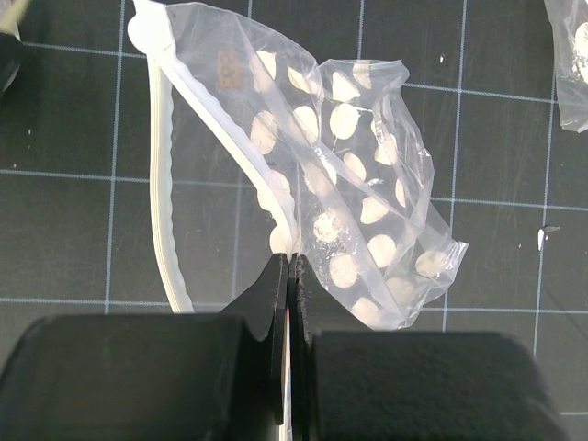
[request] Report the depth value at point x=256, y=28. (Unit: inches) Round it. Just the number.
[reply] 13
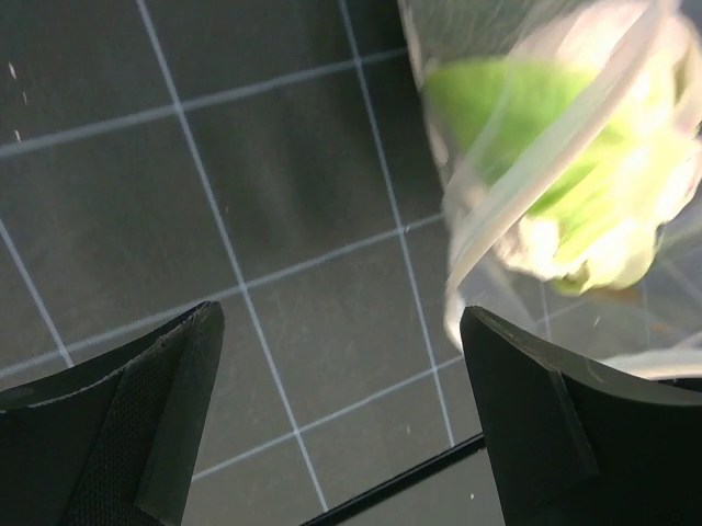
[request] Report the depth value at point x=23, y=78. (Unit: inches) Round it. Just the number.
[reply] 8
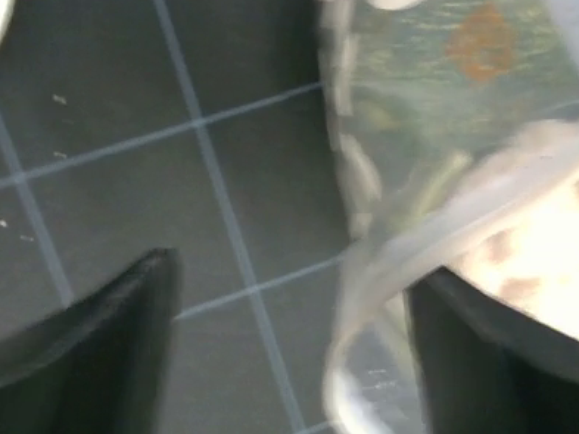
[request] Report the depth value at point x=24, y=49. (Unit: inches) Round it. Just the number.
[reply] 12
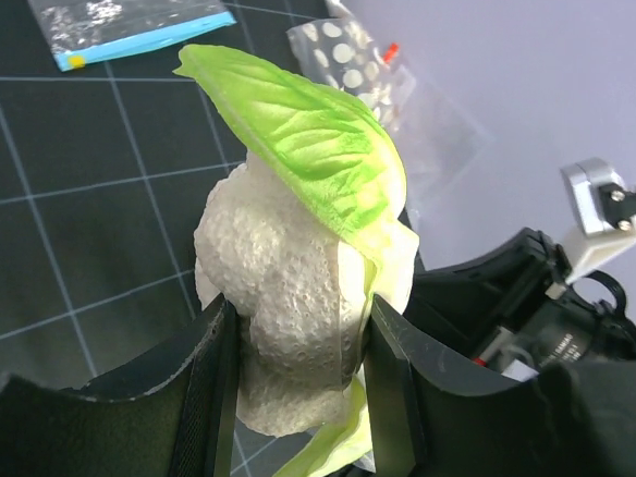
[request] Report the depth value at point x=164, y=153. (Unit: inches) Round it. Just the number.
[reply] 18
